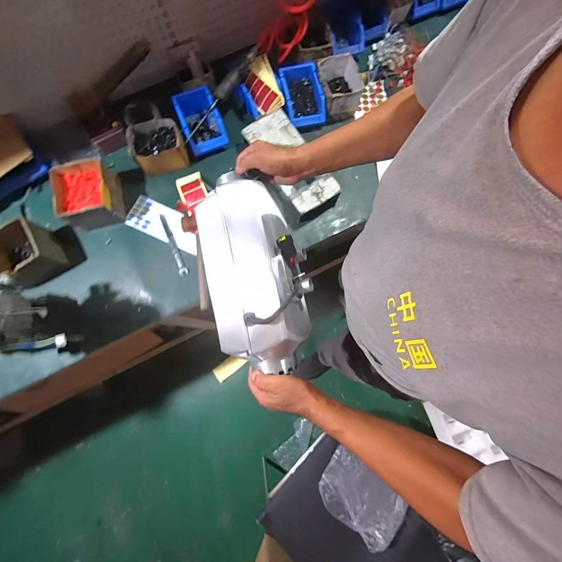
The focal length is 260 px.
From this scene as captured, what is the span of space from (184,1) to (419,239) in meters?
1.009

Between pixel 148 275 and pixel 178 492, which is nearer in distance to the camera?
pixel 148 275

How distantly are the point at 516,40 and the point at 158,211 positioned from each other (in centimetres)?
82.5

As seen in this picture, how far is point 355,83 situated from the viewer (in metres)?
0.836

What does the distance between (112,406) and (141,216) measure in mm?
1139

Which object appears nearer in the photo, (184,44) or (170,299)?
(170,299)

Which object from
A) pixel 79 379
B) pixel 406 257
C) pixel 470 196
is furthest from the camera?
pixel 79 379

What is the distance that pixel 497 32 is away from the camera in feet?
0.617

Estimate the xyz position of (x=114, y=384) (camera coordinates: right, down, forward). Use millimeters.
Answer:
(-919, 571, 1433)

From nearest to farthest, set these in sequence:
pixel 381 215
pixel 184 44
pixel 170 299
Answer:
pixel 381 215 < pixel 170 299 < pixel 184 44

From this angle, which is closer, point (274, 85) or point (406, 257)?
point (406, 257)

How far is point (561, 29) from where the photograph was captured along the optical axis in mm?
145

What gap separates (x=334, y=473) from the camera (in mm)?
868

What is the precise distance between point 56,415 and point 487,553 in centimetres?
175.2

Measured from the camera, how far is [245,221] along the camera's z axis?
20.20 inches

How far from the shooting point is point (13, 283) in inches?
23.03

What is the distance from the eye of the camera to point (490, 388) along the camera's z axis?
0.570 ft

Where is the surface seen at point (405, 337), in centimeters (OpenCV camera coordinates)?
(11.6, 5.3, 24.0)

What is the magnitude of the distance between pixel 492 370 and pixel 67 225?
101.1cm

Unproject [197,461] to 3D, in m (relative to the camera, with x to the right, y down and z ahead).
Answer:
(-0.437, 0.949, 1.360)

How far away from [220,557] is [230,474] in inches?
12.50

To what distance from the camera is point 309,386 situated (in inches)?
16.38

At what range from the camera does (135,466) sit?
1.303 m
